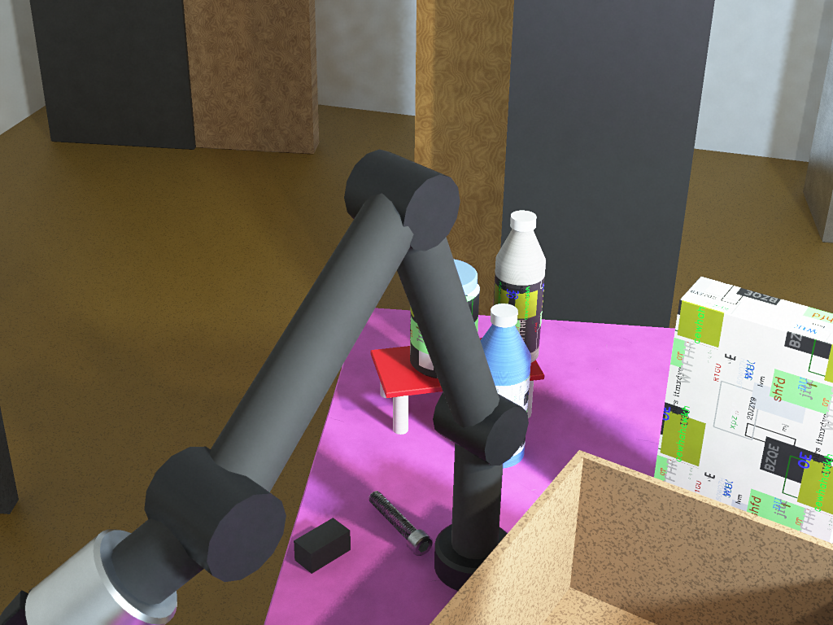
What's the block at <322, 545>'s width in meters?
0.04 m.

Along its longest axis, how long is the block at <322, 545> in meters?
0.06 m.

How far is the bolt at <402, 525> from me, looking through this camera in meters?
1.29 m.

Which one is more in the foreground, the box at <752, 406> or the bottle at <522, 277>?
The box.

